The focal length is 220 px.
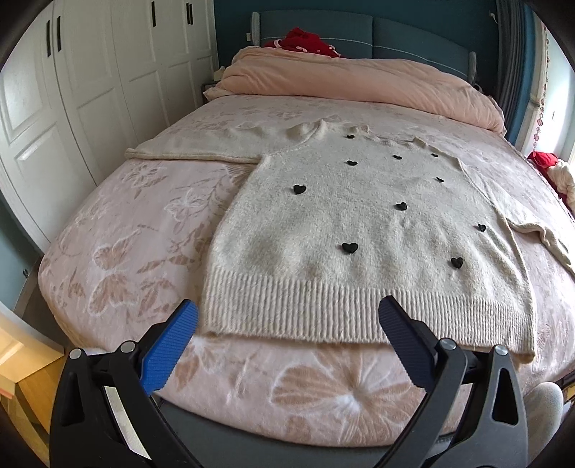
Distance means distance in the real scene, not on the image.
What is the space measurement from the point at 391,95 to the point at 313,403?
109.6 centimetres

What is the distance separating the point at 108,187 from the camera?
371 millimetres

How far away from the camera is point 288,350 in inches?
7.09

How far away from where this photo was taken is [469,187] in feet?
1.148

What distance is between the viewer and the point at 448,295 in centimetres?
19.7

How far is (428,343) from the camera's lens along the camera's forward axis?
0.062m

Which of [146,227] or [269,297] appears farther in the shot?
[146,227]

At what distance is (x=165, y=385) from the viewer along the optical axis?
0.153m

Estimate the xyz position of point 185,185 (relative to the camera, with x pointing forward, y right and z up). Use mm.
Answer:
(355, -179, 86)

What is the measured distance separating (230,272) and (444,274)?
0.825ft

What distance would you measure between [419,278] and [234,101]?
2.930 ft

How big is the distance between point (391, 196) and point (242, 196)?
230mm

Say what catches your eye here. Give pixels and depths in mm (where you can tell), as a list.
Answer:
- rolled pink duvet (359,83): 757 mm
- cream knit sweater (359,234): 265 mm
- red garment (306,39)
- pink floral bed (136,252): 251 mm

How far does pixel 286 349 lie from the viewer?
18.1 centimetres

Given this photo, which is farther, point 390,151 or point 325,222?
point 390,151

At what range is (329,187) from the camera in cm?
33.2

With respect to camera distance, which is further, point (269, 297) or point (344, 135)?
point (344, 135)

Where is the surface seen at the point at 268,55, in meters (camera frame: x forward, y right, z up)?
(0.934, -0.100, 1.000)
